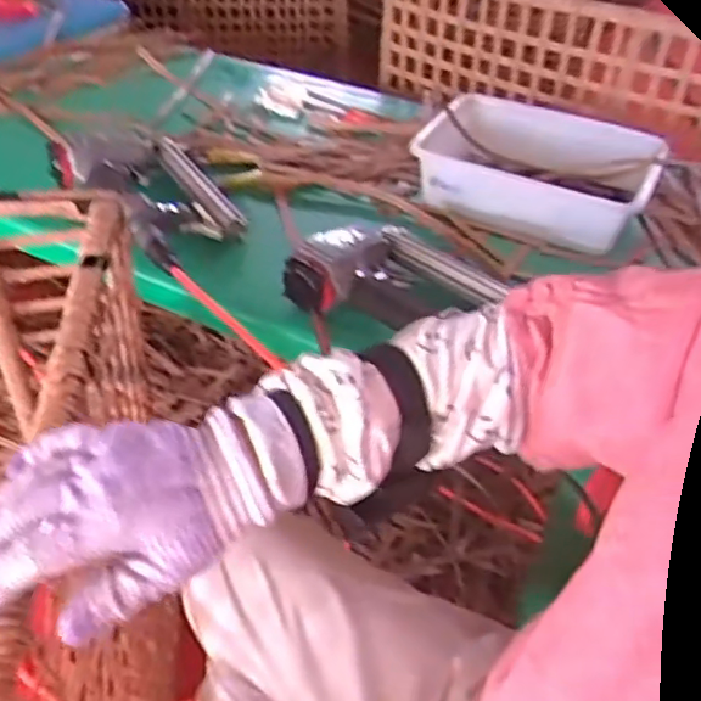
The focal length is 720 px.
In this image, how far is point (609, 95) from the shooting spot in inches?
40.48

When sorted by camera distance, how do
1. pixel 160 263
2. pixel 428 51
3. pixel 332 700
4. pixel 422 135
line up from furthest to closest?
pixel 428 51 → pixel 422 135 → pixel 160 263 → pixel 332 700

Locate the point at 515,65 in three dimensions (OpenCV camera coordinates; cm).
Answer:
(25.2, -43.5, 109.8)

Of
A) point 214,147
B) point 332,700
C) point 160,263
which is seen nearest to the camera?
point 332,700

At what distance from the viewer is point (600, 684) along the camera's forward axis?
27.0cm

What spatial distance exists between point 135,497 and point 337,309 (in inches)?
15.54

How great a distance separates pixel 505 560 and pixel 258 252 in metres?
0.579

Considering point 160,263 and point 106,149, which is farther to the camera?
point 106,149

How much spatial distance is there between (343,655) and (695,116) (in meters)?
0.861

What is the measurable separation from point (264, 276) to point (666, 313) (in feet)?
1.601

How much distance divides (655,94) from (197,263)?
0.701 m

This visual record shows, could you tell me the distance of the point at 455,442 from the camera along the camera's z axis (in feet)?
1.290

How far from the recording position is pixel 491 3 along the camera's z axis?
3.455 ft

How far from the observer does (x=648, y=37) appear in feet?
3.225

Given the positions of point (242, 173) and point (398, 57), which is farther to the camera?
point (398, 57)

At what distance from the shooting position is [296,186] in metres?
0.903

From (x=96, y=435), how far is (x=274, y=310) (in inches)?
15.27

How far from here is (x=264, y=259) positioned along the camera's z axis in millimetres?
768

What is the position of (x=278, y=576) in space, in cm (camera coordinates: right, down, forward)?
(-5.7, 17.8, 56.9)

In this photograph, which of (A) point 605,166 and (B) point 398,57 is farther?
(B) point 398,57

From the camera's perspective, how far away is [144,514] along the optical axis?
0.321 metres

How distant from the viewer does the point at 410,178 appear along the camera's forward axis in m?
0.921

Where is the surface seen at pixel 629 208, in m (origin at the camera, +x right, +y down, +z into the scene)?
(0.291, -0.148, 0.750)
